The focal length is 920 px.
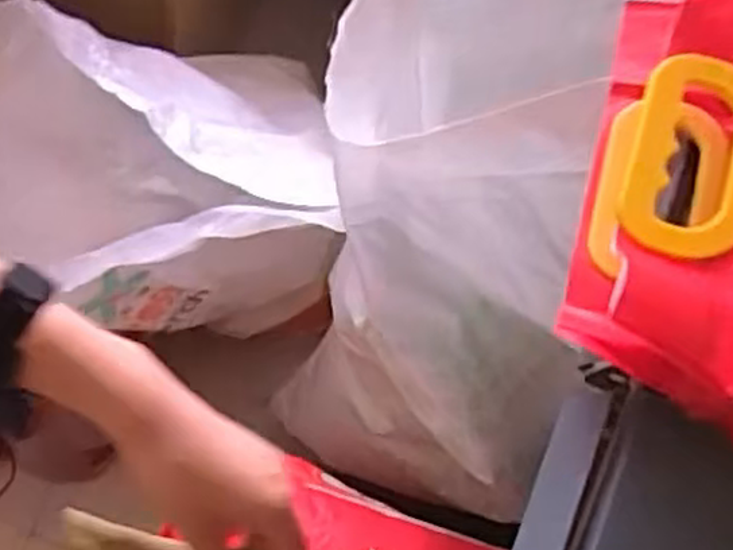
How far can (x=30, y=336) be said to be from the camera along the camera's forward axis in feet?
1.252

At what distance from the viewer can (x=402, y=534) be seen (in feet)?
2.288

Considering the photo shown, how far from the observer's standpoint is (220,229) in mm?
777

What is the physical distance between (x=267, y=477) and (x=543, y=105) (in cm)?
24.3

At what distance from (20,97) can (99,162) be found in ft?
0.561

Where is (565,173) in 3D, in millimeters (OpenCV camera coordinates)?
(110, -56, 557)

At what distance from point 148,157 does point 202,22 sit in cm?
35.3

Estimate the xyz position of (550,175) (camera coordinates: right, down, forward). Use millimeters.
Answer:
(102, -54, 556)

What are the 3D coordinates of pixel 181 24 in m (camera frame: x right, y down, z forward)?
(-0.266, -0.353, 1.335)

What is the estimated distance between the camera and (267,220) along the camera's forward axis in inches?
31.31

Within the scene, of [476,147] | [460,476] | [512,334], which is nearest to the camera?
[476,147]

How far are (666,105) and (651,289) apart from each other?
98 millimetres

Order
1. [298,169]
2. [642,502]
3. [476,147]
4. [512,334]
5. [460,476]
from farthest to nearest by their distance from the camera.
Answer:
[460,476] → [298,169] → [512,334] → [476,147] → [642,502]

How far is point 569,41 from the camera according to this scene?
31.03 inches

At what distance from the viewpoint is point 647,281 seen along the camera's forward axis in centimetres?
39.6

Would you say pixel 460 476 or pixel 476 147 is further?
pixel 460 476

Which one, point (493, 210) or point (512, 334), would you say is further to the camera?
point (512, 334)

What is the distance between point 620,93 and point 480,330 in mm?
219

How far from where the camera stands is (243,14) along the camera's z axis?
1335mm

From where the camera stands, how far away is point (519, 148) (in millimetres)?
534

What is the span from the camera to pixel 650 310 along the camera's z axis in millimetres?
384

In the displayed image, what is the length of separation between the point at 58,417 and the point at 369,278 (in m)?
0.783
